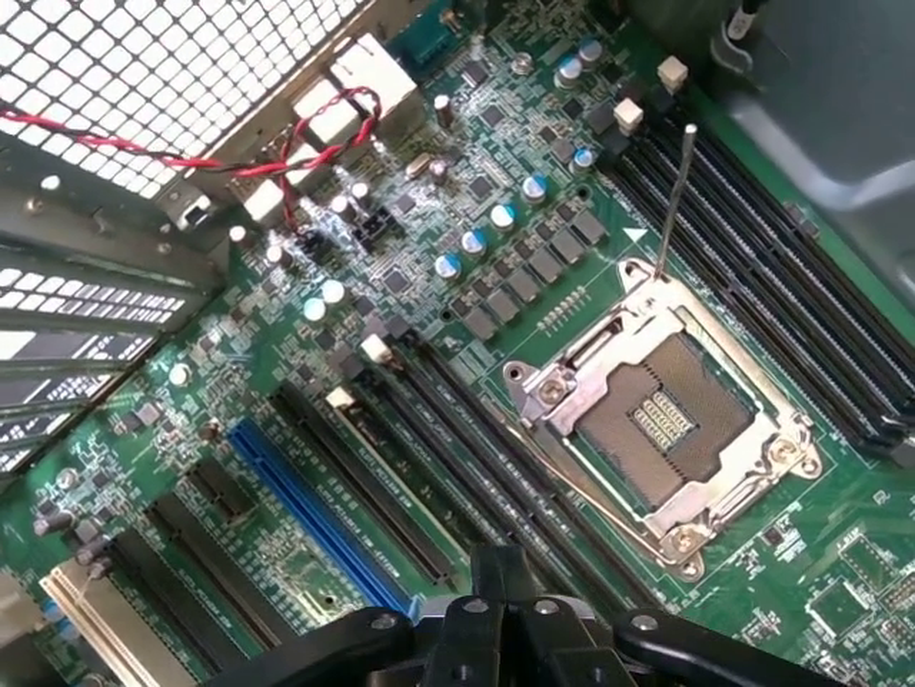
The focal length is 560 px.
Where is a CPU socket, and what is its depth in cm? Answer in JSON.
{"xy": [655, 400], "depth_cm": 20.2}
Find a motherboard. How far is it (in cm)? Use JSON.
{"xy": [488, 372], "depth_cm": 20.6}
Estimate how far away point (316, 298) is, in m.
0.209
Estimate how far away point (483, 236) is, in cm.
19.8
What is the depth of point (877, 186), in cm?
17.6
